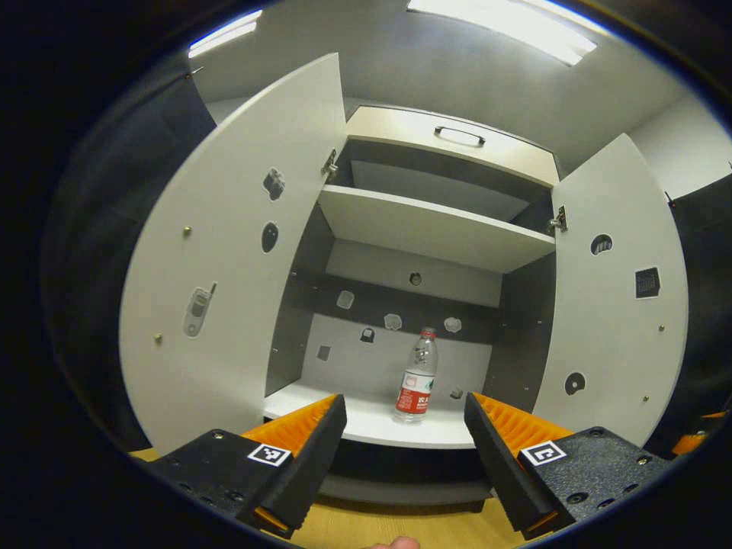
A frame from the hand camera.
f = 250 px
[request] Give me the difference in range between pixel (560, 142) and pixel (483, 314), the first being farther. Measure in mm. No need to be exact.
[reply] 639
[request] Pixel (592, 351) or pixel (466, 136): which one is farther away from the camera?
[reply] pixel (466, 136)
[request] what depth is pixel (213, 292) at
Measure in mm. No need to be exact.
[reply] 211
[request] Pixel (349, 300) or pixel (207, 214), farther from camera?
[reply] pixel (349, 300)
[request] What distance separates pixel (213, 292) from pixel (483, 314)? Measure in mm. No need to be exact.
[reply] 605
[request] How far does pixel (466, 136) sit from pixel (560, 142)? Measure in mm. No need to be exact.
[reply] 1780
